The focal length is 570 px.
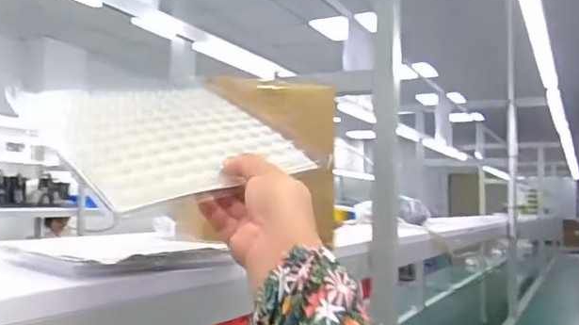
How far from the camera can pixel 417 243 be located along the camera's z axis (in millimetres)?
1372

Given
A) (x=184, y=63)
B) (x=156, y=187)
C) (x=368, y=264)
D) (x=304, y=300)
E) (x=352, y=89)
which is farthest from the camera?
(x=184, y=63)

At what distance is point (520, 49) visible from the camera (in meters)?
2.469

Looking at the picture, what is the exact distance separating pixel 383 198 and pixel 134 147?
60.2 centimetres

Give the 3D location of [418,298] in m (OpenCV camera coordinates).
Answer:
(0.622, 0.654, 2.776)

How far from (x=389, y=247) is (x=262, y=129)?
0.497 meters

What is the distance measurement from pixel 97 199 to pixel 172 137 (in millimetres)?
105

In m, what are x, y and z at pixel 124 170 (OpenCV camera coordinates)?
(-0.123, 0.006, 0.425)

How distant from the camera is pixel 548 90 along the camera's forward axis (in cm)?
200.6

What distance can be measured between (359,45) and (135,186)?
43.22 inches

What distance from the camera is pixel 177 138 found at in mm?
482

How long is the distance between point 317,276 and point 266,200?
0.244 feet

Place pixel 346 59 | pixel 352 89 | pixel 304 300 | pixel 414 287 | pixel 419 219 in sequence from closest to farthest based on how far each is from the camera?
pixel 304 300
pixel 352 89
pixel 346 59
pixel 419 219
pixel 414 287

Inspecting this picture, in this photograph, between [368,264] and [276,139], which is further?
[368,264]

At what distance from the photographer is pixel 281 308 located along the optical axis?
0.344 meters

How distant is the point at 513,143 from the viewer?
2713 mm

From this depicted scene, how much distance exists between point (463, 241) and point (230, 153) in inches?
67.20

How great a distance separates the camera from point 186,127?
0.502 m

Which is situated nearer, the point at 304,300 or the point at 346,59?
the point at 304,300

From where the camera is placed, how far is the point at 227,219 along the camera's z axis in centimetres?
44.3

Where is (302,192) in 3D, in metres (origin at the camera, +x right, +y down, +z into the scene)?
(0.010, 0.022, 0.418)

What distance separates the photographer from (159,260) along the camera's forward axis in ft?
1.666

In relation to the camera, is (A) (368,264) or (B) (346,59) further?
(B) (346,59)
